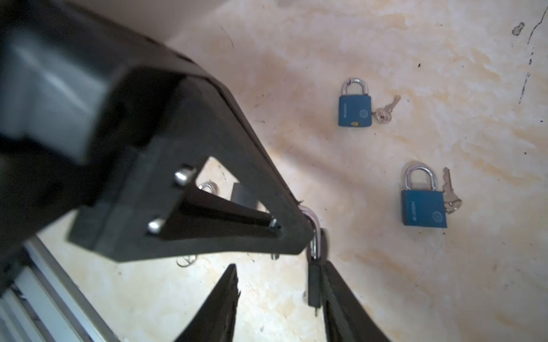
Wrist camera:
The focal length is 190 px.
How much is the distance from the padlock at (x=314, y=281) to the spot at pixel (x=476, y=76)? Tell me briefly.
About 31.2 centimetres apart.

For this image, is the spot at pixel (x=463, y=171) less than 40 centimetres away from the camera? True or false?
true

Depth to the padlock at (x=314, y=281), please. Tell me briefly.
Maybe 8.2 centimetres.

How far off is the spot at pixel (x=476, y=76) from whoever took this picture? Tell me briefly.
About 23.4 centimetres.

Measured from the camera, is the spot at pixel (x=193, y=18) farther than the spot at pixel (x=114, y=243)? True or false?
true

